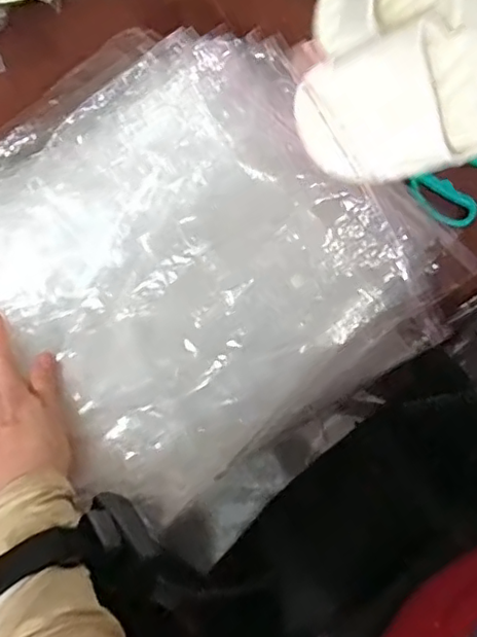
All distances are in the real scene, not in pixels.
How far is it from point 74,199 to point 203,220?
0.376 ft

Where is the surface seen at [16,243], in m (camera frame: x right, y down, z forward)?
(-0.189, -0.068, 0.543)

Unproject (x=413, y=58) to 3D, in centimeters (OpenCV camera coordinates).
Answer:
(13.6, -20.2, 43.6)

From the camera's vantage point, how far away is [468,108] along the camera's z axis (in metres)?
0.450

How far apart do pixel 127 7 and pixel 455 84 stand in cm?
43.3

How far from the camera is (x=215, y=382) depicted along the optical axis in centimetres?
52.2

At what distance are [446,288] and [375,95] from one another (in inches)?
7.83

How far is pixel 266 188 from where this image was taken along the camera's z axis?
56.6 cm

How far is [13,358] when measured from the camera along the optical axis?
542 mm

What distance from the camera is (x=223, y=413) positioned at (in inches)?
20.40

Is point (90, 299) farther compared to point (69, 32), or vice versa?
point (69, 32)

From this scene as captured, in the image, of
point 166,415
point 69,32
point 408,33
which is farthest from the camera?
point 69,32

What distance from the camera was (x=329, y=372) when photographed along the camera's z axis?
0.539 metres

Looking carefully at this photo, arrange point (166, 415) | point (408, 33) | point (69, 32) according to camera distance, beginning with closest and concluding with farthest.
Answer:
point (408, 33) → point (166, 415) → point (69, 32)

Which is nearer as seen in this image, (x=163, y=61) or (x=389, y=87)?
(x=389, y=87)

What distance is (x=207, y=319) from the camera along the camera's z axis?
1.750 ft

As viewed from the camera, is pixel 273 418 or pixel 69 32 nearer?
pixel 273 418

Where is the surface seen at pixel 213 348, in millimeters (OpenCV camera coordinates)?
(-20, 22, 531)

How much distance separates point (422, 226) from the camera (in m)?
0.557

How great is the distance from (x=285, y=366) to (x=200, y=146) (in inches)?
8.60

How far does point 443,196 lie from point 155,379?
13.08 inches

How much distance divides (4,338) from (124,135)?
0.204m

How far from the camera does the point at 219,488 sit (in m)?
1.276
